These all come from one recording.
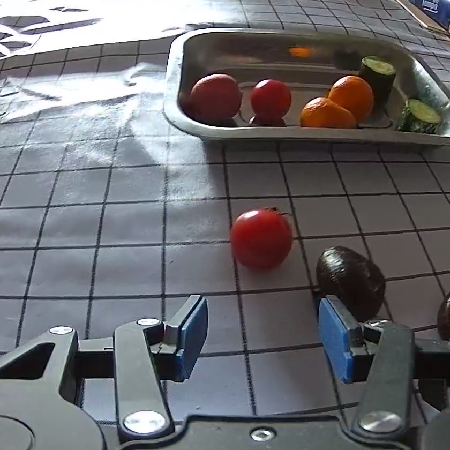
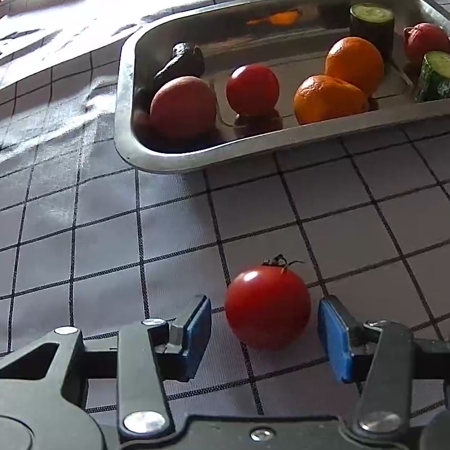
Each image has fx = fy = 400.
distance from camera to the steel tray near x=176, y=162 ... 18cm
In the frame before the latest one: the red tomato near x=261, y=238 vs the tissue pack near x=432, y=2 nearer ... the red tomato
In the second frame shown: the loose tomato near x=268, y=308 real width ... 3cm
